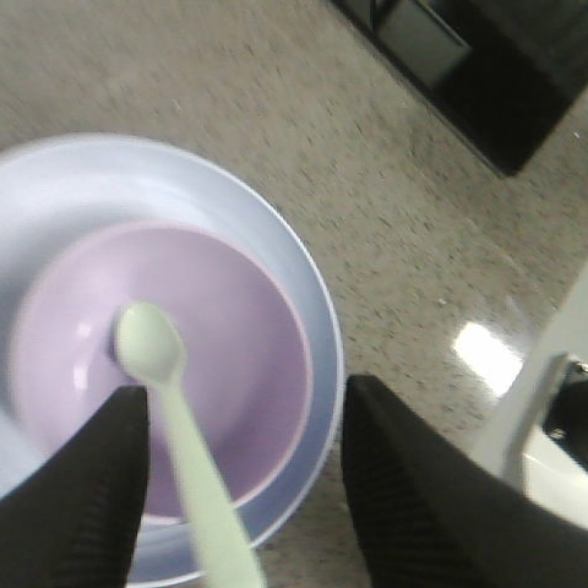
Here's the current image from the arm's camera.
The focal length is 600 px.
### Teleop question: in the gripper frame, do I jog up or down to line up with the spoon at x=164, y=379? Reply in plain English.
In the end effector's frame, the vertical direction toward the spoon at x=164, y=379 is down.

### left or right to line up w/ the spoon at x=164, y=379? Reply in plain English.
The spoon at x=164, y=379 lies to the gripper's left.

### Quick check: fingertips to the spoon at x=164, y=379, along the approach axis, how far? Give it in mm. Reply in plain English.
The axial distance from the jaws to the spoon at x=164, y=379 is 149 mm.

